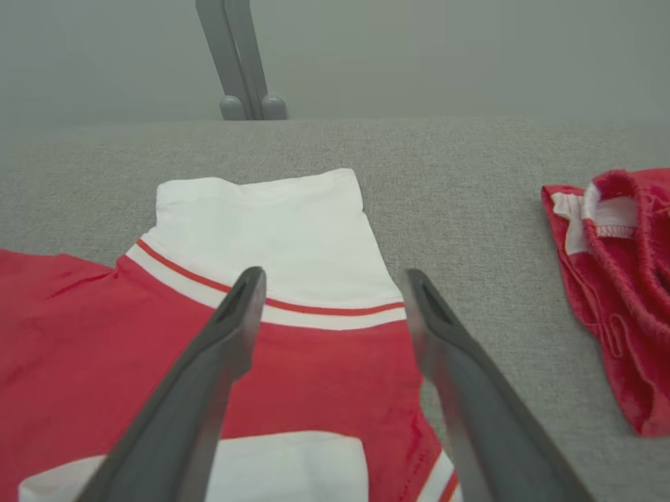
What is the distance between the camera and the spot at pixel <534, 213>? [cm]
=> 21.9 cm
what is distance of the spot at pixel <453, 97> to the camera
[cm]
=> 56.0 cm
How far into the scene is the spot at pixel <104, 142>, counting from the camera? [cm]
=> 29.9 cm
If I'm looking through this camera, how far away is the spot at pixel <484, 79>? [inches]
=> 21.0 in
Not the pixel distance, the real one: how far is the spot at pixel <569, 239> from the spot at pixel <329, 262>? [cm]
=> 13.2 cm
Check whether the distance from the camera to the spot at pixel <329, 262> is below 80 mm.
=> no
